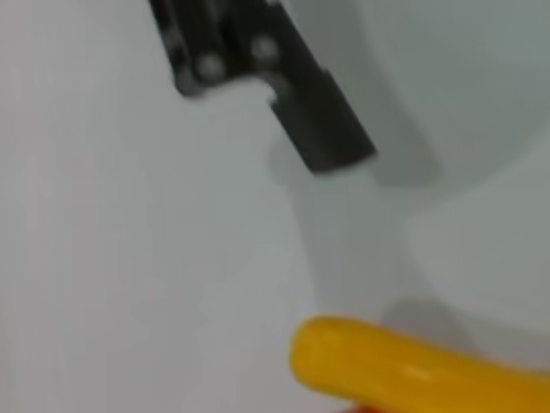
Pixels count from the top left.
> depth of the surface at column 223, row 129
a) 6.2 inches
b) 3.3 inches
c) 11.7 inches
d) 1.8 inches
c) 11.7 inches
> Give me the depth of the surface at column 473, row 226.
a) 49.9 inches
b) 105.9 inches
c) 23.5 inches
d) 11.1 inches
d) 11.1 inches
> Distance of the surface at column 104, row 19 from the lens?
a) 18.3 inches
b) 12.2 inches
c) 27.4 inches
b) 12.2 inches
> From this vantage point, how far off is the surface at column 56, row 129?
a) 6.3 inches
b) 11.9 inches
b) 11.9 inches
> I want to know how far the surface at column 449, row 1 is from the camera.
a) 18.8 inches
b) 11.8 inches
b) 11.8 inches
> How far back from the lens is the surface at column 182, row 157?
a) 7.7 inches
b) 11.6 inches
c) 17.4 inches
b) 11.6 inches
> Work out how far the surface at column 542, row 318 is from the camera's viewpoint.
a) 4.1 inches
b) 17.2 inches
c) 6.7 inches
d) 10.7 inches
d) 10.7 inches
